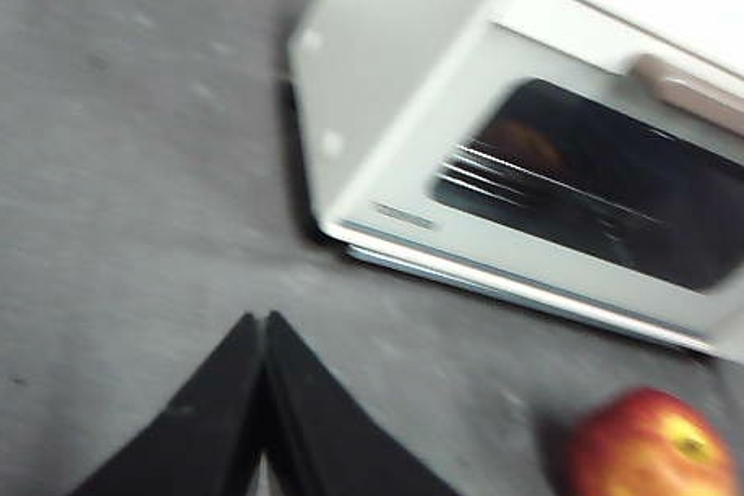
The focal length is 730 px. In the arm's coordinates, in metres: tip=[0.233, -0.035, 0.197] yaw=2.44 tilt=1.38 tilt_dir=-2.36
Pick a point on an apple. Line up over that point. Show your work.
Apple: at (655, 467)
Where the gripper would land: below the image
Gap right in the image ≈ 0.258 m
Gap up in the image ≈ 0.125 m
Image right, in the arm's axes = (cos(yaw), sin(yaw)) = (cos(2.44), sin(2.44)) = (-0.764, 0.645)
Image up, in the arm's axes = (-sin(yaw), cos(yaw)) = (-0.645, -0.764)
Move = gap right × image right + gap up × image up = 0.258 × (-0.764, 0.645) + 0.125 × (-0.645, -0.764) = (-0.278, 0.071) m
Target = tip + move = (0.233, -0.035) + (-0.278, 0.071) = (-0.045, 0.036) m
Length of the move = √((-0.278)² + 0.071²) = 0.287 m
Lined up before the move (within 0.02 m)? 0.287 ≥ 0.02, so no
